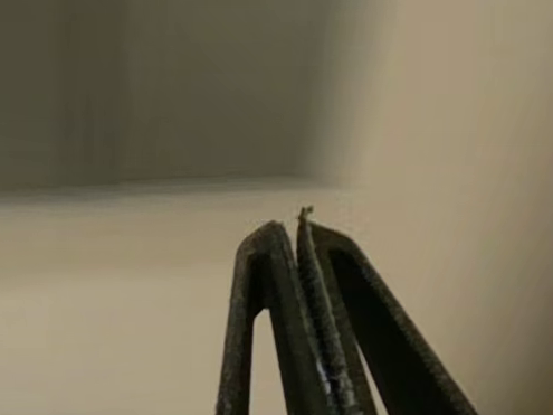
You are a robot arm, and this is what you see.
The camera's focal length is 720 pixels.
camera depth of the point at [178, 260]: 32.1 centimeters.
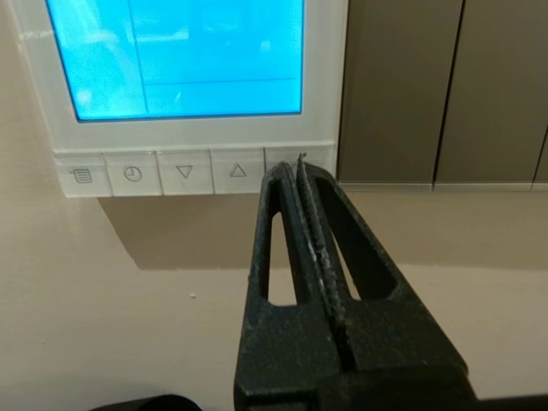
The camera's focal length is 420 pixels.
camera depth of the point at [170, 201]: 14.3 centimeters.
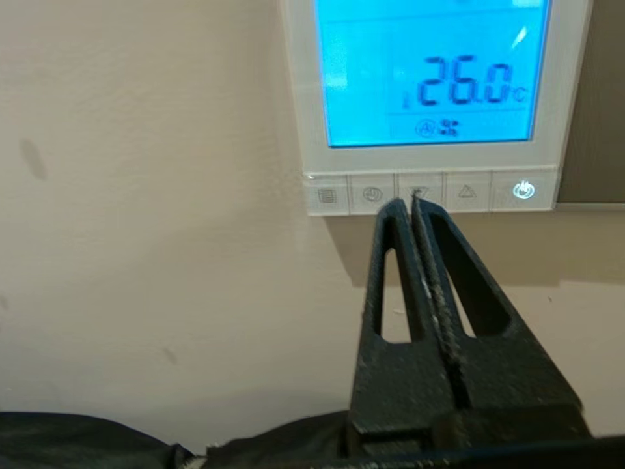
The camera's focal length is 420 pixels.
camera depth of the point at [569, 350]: 17.6 centimeters.
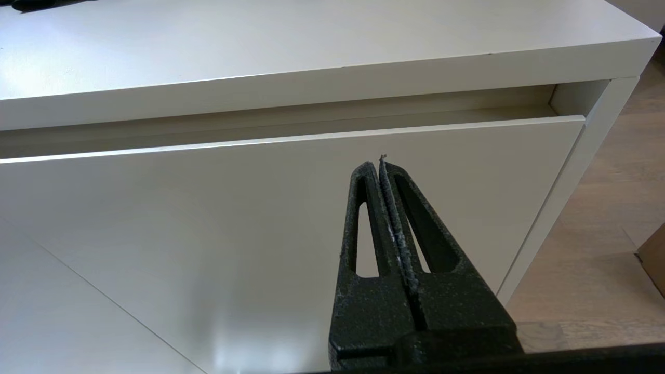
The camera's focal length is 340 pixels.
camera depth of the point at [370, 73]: 20.6 centimeters.
